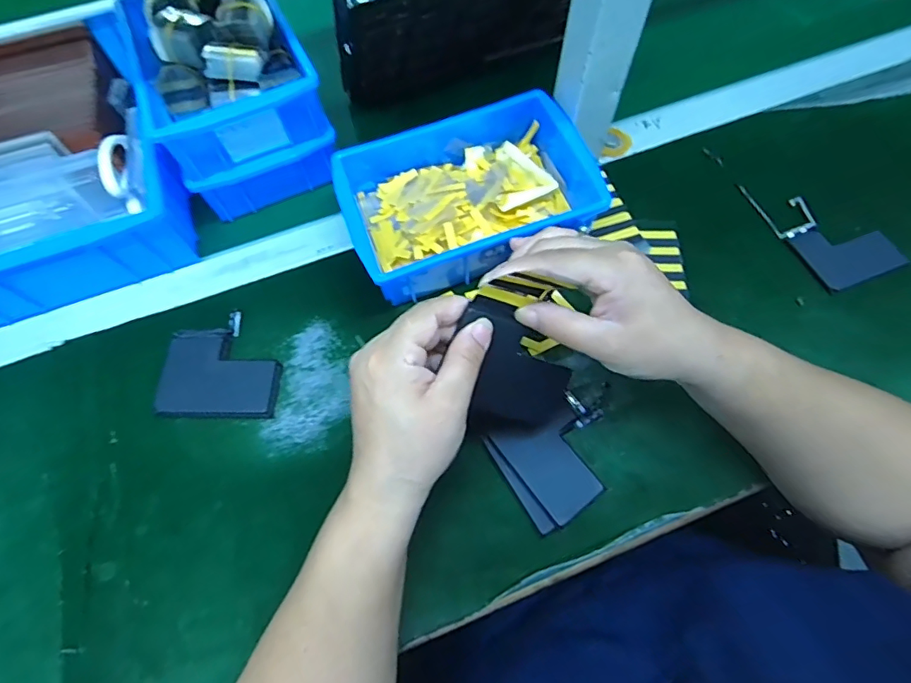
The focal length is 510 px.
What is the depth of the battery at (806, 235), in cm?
45.8
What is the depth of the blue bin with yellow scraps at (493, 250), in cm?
43.8
